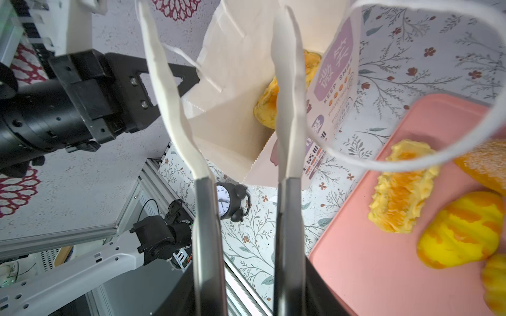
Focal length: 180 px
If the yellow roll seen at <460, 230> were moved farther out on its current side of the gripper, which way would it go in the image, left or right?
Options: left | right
right
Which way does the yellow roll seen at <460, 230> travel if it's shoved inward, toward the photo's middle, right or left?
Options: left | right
left
